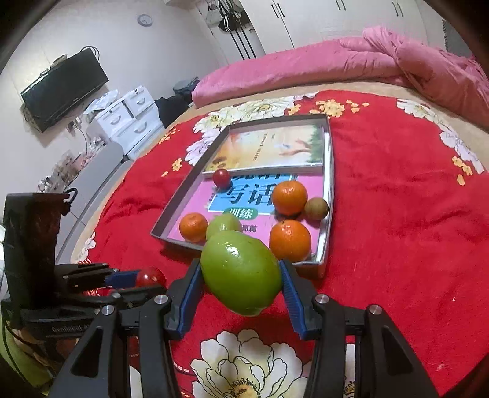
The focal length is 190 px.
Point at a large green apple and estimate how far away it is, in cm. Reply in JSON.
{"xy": [241, 272], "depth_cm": 9.1}
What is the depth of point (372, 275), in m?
0.137
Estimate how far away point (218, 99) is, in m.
0.711
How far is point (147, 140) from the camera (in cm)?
133.8
